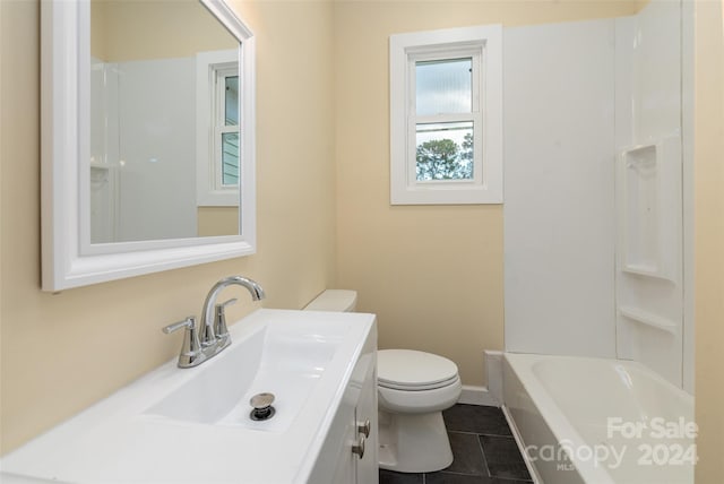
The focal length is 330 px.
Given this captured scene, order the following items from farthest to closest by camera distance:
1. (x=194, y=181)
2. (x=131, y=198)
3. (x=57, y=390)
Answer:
(x=194, y=181)
(x=131, y=198)
(x=57, y=390)

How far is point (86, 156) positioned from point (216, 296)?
0.40 metres

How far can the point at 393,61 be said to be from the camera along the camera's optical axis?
2.13m

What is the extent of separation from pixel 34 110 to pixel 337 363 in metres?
0.69

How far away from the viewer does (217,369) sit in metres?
0.77

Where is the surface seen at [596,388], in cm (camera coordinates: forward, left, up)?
(183, -130, -81)

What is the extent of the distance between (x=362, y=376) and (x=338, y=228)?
4.74ft

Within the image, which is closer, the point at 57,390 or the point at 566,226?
the point at 57,390

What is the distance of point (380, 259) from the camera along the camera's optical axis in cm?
219

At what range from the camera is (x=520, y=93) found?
78.7 inches

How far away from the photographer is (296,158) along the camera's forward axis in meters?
1.56

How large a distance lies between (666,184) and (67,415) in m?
2.33

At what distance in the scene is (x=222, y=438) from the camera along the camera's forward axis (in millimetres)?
482

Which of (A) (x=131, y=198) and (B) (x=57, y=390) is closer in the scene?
(B) (x=57, y=390)

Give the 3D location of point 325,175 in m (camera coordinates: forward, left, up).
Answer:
(2.00, 0.22, 0.40)

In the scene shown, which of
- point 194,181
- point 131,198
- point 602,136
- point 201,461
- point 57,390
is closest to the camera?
point 201,461

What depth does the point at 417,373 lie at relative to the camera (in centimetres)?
154

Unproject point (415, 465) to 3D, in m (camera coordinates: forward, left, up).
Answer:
(1.50, -0.24, -1.01)

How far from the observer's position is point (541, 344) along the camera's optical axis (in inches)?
79.1

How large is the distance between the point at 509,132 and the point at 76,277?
214 cm

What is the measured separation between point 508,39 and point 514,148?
0.67m

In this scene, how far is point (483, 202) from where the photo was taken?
2037 mm

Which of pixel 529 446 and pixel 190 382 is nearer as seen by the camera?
pixel 190 382
